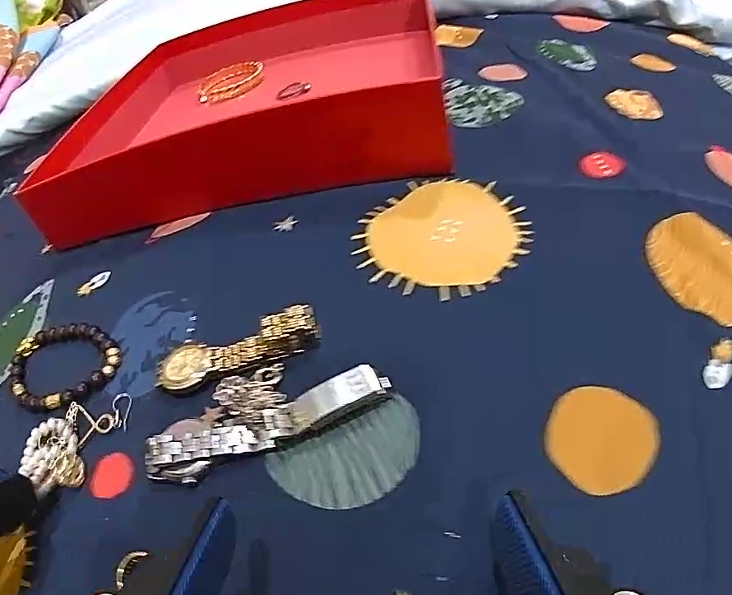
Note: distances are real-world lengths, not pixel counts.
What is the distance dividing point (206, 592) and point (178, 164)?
20.2 centimetres

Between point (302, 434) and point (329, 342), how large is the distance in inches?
1.48

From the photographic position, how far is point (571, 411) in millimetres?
143

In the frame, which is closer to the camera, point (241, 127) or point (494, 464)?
point (494, 464)

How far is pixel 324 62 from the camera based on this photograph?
37.5cm

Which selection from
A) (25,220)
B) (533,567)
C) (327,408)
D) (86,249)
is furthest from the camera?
(25,220)

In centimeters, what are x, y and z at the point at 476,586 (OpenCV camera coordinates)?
(2.9, 7.4, 11.4)

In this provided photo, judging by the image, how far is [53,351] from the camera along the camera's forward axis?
217 millimetres

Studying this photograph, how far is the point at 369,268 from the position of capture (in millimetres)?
201

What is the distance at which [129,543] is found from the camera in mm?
141

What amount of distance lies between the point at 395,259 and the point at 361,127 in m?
0.066

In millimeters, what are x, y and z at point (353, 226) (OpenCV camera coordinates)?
(-5, -31, 219)

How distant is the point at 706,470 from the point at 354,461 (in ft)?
0.354

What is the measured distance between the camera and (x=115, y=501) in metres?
0.154

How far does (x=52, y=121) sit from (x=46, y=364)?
370mm

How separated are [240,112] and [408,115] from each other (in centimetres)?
18.0

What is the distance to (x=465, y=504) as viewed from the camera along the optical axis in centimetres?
13.1

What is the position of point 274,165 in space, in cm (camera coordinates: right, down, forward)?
(-4.3, -6.4, 23.6)

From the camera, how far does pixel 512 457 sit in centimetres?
13.7

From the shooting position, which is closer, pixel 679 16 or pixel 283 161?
pixel 283 161

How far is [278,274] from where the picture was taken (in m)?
0.211

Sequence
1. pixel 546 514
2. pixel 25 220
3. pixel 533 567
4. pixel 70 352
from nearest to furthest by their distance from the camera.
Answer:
pixel 533 567, pixel 546 514, pixel 70 352, pixel 25 220

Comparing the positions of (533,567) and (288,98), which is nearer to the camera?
(533,567)
